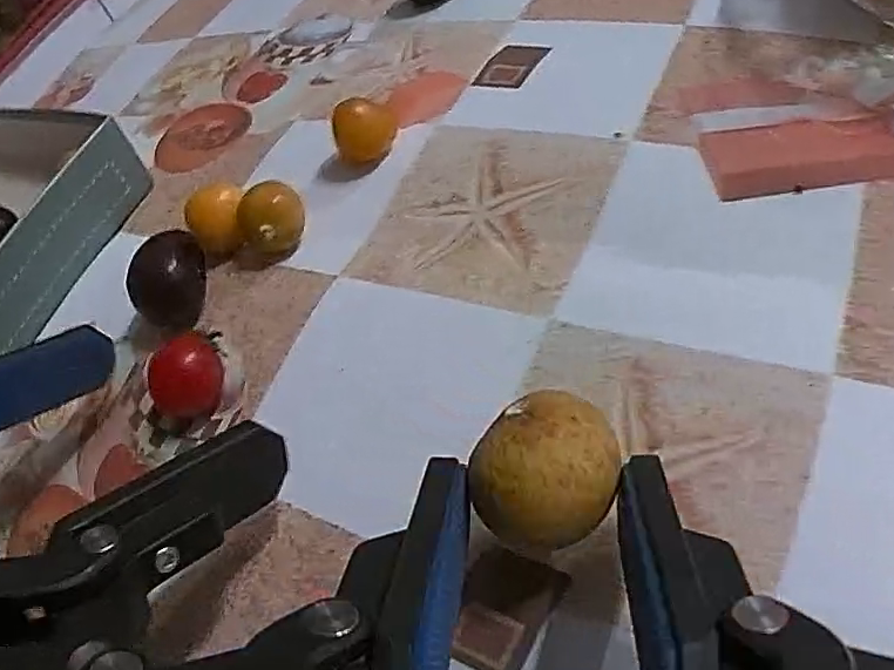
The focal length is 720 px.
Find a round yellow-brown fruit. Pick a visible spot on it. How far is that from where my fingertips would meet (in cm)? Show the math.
Where the fingertips would meet: pixel (543, 499), depth ≈ 12.9 cm
Round yellow-brown fruit: pixel (544, 482), depth ≈ 11.0 cm
Forward = object depth - fingertip depth = 11.0 - 12.9 = -1.9 cm
Right of the fingertips ≈ 0.0 cm
Down from the fingertips ≈ -0.8 cm
Total distance = √(forward² + right² + down²) = √((-1.9)² + 0.0² + (-0.8)²) = 2.1 cm
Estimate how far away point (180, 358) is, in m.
0.168
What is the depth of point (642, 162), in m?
0.195
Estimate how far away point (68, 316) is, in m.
0.223
